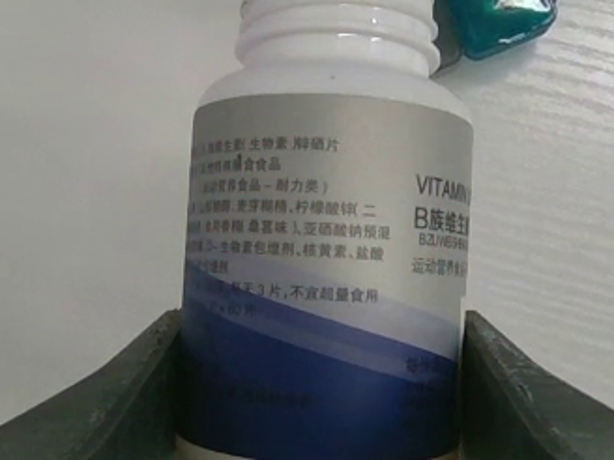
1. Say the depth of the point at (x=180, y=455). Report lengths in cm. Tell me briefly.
The estimated depth of the point at (x=180, y=455) from the camera is 12.6 centimeters.
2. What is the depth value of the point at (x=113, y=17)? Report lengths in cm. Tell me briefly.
The point at (x=113, y=17) has a depth from the camera of 24.9 centimeters.
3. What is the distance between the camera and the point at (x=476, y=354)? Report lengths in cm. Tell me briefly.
The estimated depth of the point at (x=476, y=354) from the camera is 11.7 centimeters.
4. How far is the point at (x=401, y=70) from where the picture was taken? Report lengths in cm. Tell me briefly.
The camera sees the point at (x=401, y=70) at a depth of 12.1 centimeters.
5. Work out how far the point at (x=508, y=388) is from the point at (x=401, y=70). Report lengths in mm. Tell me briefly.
A string stretched from the point at (x=508, y=388) to the point at (x=401, y=70) would measure 54 millimeters.
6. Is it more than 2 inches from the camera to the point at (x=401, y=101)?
yes
